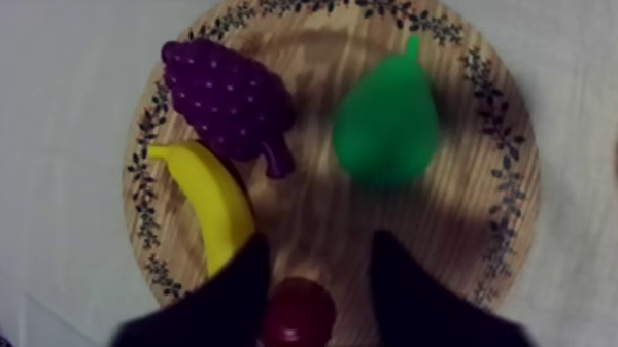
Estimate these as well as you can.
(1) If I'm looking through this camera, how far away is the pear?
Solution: ~20.8 centimetres
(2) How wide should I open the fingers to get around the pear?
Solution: ~5.9 centimetres
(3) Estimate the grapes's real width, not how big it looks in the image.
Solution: ~6.3 centimetres
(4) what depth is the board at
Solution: ~23.6 centimetres
